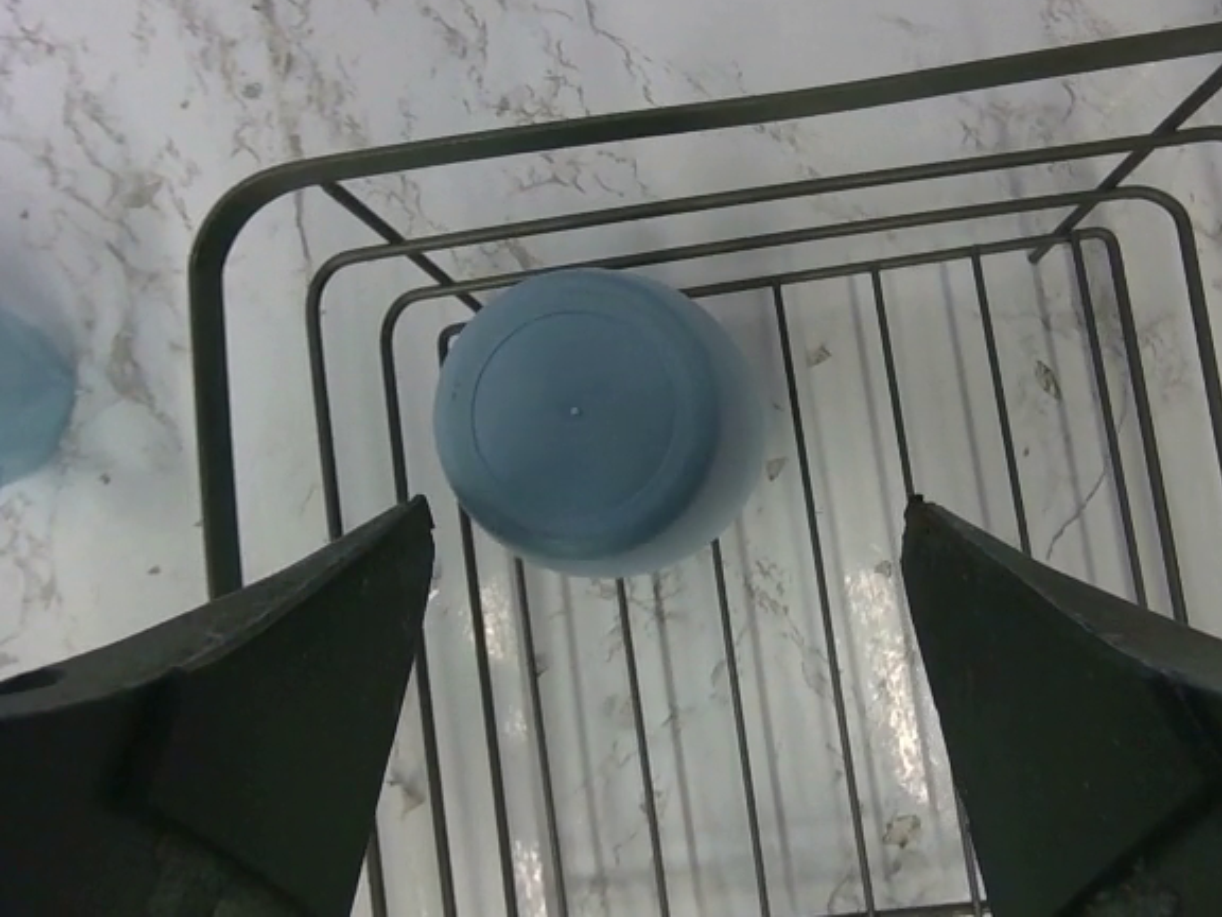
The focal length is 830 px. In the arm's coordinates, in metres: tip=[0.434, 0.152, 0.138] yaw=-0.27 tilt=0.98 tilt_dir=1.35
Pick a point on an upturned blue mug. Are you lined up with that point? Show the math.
Upturned blue mug: at (584, 421)
Where the gripper would land if lowered straight down: (664, 525)
Gap right in the image ≈ -0.013 m
Gap up in the image ≈ 0.018 m
Image right, in the arm's axes = (cos(yaw), sin(yaw)) = (cos(-0.27), sin(-0.27)) = (0.964, -0.267)
Image up, in the arm's axes = (-sin(yaw), cos(yaw)) = (0.267, 0.964)
Move = gap right × image right + gap up × image up = -0.013 × (0.964, -0.267) + 0.018 × (0.267, 0.964) = (-0.008, 0.021) m
Goal = tip + move = (0.434, 0.152) + (-0.008, 0.021) = (0.426, 0.173) m
Length of the move = √((-0.008)² + 0.021²) = 0.022 m
Lined up (within 0.02 m)? 0.022 ≥ 0.02, so no
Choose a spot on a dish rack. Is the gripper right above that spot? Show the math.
Dish rack: at (204, 406)
Where the gripper would land if lowered straight down: (664, 525)
Gap right in the image ≈ -0.096 m
Gap up in the image ≈ 0.024 m
Image right, in the arm's axes = (cos(yaw), sin(yaw)) = (cos(-0.27), sin(-0.27)) = (0.964, -0.267)
Image up, in the arm's axes = (-sin(yaw), cos(yaw)) = (0.267, 0.964)
Move = gap right × image right + gap up × image up = -0.096 × (0.964, -0.267) + 0.024 × (0.267, 0.964) = (-0.086, 0.049) m
Goal = tip + move = (0.434, 0.152) + (-0.086, 0.049) = (0.348, 0.201) m
Length of the move = √((-0.086)² + 0.049²) = 0.099 m
Lined up (within 0.02 m)? 0.099 ≥ 0.02, so no
